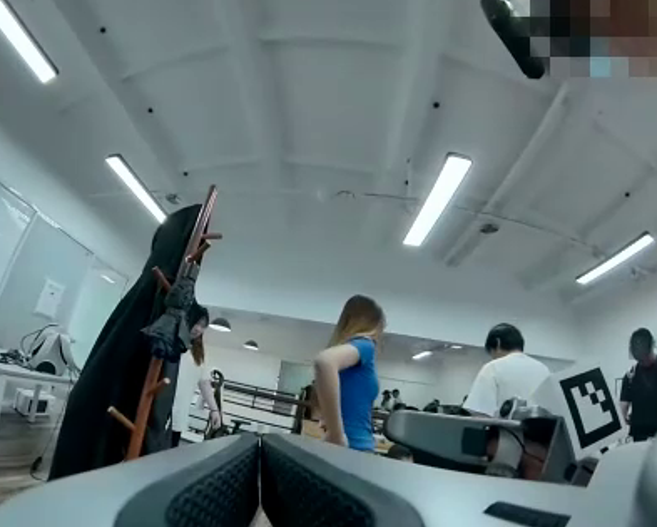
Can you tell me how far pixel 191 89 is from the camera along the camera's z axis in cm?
249.6

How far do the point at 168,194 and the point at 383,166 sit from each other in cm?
274.8

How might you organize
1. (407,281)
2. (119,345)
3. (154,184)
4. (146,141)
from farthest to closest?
(407,281) → (154,184) → (146,141) → (119,345)

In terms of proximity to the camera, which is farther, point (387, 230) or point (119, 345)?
point (387, 230)

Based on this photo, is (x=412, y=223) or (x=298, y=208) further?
(x=298, y=208)

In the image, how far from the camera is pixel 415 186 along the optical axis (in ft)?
11.744

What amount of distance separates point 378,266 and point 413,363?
248.8 cm

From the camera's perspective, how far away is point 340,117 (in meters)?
2.903

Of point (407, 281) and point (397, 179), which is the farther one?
point (407, 281)

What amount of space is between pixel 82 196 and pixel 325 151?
369.9cm

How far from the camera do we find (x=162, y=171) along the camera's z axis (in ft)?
10.920

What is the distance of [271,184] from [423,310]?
124.30 inches

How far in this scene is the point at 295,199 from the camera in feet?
13.262

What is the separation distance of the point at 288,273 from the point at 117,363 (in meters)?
3.939

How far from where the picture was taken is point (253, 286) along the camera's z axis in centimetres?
431.2

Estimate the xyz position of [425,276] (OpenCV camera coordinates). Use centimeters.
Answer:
(167.6, 19.7, 445.5)

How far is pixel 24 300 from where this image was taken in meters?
1.718

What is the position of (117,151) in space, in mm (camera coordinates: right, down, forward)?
(-2837, -1791, 2771)

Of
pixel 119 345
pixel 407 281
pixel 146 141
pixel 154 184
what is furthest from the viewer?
pixel 407 281

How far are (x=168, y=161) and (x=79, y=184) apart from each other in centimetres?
147.6

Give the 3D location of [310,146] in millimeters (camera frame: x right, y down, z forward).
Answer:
(-190, -1525, 3277)

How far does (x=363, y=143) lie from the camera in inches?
124.44

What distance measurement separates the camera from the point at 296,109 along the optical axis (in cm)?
284.1
